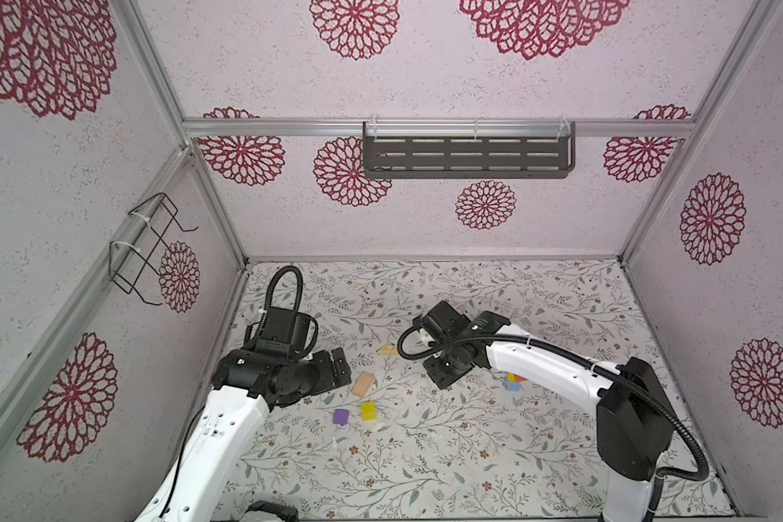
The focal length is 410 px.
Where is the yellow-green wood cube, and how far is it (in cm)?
(369, 412), 92.4 cm
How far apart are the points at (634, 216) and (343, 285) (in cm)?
86.6
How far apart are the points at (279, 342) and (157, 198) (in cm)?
49.9
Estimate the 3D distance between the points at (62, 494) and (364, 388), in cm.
55.1
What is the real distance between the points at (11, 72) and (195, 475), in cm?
61.1
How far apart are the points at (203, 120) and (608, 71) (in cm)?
91.1
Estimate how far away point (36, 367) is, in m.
0.578
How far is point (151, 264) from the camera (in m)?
0.791
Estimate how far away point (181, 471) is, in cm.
43.2
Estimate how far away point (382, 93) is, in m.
0.905
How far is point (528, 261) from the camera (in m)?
1.237
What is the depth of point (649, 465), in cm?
48.4
